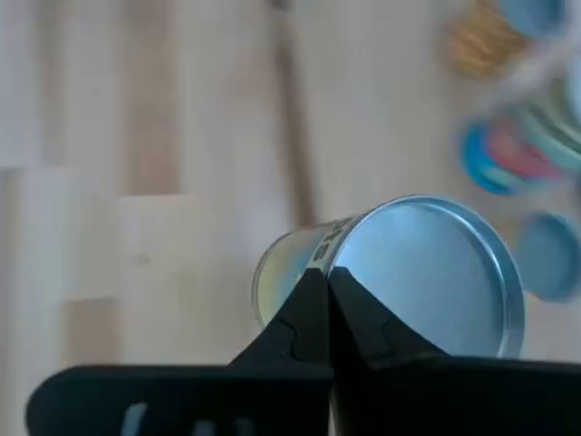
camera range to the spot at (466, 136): 33 cm
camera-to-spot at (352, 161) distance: 34 cm
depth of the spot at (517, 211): 37 cm
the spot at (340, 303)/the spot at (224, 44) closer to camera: the spot at (340, 303)
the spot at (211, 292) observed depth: 29 cm
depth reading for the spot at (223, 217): 31 cm
